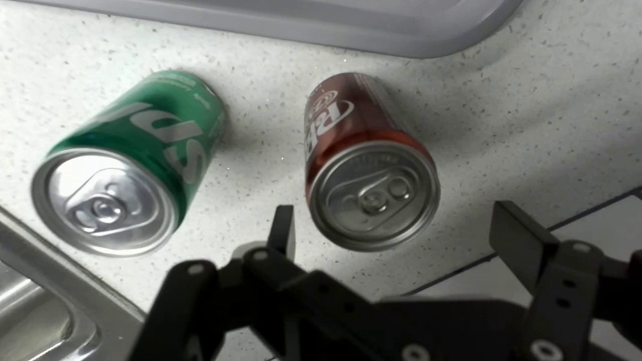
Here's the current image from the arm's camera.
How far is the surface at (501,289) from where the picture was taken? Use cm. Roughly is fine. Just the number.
29
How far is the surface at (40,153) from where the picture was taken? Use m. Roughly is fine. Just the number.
0.24
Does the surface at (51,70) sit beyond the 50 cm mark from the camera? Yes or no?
no
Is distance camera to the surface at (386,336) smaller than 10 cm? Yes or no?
yes
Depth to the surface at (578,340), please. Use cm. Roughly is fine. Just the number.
7
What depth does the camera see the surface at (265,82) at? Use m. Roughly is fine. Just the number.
0.23
